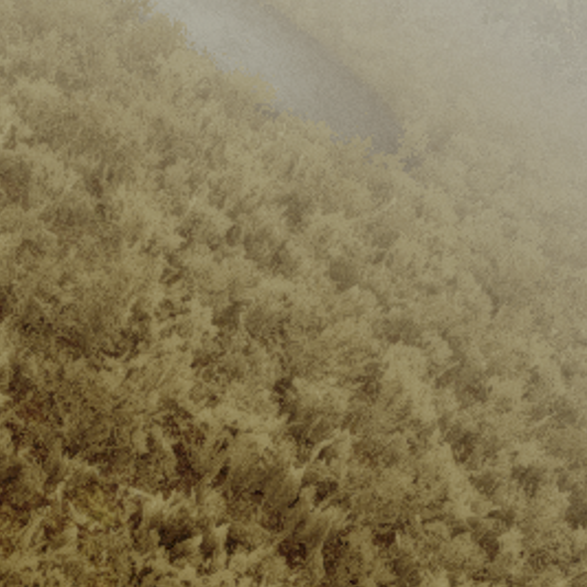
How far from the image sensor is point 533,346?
22.6 feet

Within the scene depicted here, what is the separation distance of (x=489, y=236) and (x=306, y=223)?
3.10 meters

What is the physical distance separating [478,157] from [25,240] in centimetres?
908

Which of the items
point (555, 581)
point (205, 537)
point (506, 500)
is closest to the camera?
point (205, 537)

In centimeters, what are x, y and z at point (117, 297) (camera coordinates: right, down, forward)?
(-114, 2, 453)

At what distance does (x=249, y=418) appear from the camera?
4067mm

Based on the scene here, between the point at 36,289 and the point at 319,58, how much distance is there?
1000cm

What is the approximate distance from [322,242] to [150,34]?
300 centimetres

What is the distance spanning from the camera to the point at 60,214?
17.8ft

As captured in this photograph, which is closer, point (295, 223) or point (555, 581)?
point (555, 581)

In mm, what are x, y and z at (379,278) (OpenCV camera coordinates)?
(826, -170, 6856)

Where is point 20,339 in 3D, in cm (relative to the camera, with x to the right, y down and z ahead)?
(-172, 28, 441)

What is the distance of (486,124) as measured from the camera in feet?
49.5

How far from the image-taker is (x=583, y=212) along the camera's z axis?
1325cm

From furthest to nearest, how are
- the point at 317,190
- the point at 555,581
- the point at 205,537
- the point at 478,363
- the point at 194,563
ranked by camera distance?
the point at 317,190, the point at 478,363, the point at 555,581, the point at 205,537, the point at 194,563

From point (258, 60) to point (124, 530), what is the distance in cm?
889

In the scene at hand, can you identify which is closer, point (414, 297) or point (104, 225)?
point (104, 225)

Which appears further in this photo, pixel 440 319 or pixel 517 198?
pixel 517 198

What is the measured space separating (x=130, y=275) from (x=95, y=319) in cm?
42

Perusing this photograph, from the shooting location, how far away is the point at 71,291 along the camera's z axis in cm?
455

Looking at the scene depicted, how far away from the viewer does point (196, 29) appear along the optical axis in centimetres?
1073

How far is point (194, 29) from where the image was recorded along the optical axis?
1068cm

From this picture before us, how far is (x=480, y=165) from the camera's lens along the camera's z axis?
11978 mm
